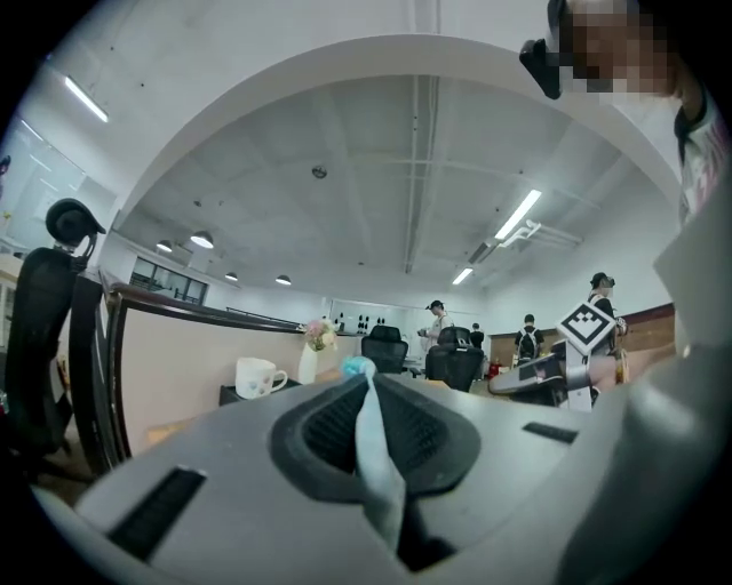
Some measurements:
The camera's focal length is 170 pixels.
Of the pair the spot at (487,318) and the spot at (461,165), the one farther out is the spot at (487,318).
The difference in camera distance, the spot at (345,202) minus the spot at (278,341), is 283 cm.
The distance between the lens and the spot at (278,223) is 416 cm.
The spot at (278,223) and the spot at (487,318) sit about 683 cm from each other.
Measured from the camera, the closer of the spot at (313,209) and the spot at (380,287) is the spot at (313,209).
